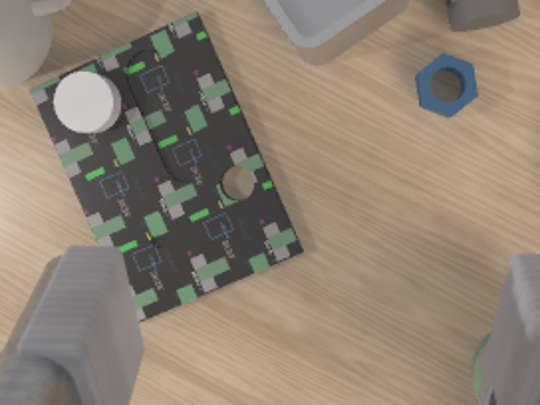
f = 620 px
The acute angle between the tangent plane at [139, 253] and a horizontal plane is 0 deg.
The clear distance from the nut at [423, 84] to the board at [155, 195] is 120 millimetres.
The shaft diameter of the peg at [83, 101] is 43 millimetres.
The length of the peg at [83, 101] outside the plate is 15 millimetres.
